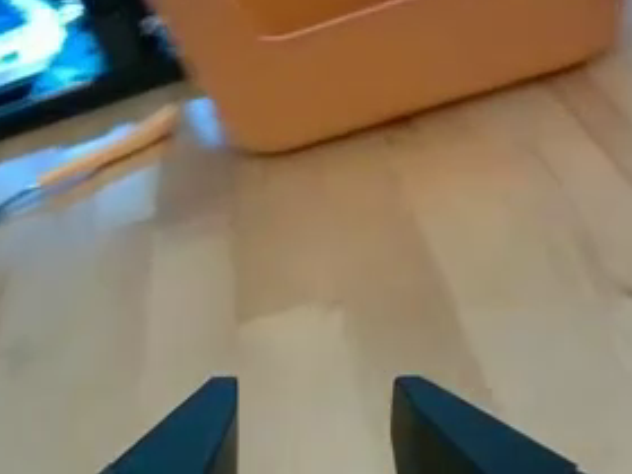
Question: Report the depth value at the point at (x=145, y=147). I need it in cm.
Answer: 50.1 cm

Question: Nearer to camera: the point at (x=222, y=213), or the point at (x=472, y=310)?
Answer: the point at (x=472, y=310)

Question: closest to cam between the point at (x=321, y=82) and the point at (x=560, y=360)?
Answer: the point at (x=560, y=360)

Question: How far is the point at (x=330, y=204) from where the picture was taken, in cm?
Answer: 39.2 cm

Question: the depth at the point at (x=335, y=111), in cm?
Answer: 42.2 cm

